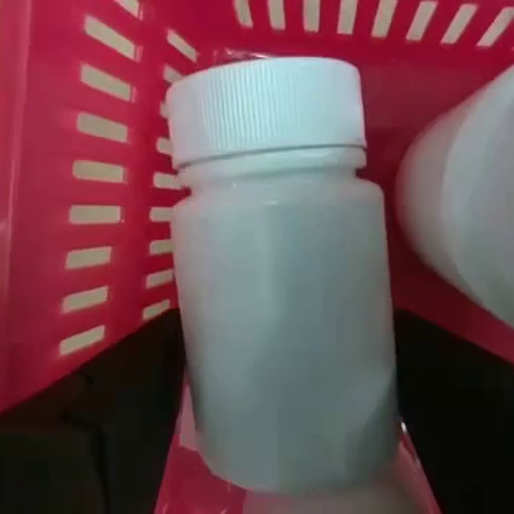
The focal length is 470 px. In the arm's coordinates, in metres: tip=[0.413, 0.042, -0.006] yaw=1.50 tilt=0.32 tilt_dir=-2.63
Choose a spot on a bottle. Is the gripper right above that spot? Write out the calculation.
Bottle: at (276, 270)
Where the gripper would land: (296, 331)
Error right in the image ≈ 0.000 m
Error up in the image ≈ 0.019 m
Image right, in the arm's axes = (cos(yaw), sin(yaw)) = (cos(1.50), sin(1.50)) = (0.071, 0.997)
Image up, in the arm's axes = (-sin(yaw), cos(yaw)) = (-0.997, 0.071)
Move = error right × image right + error up × image up = 0.000 × (0.071, 0.997) + 0.019 × (-0.997, 0.071) = (-0.019, 0.001) m
Target = tip + move = (0.413, 0.042) + (-0.019, 0.001) = (0.394, 0.043) m
Distance to move = √((-0.019)² + 0.001²) = 0.019 m
Lined up (within 0.02 m)? 0.019 < 0.02, so yes
